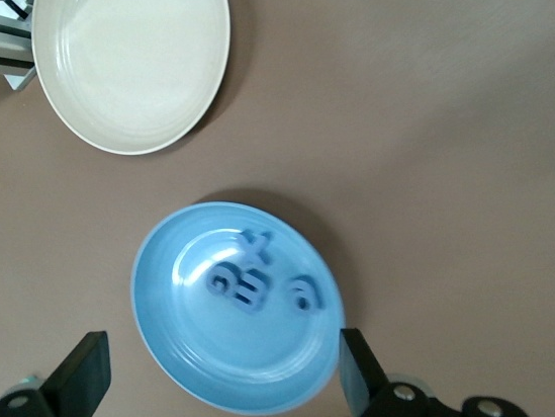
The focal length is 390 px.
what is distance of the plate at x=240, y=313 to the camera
approximately 336 millimeters
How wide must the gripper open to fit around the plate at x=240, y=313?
approximately 185 millimeters
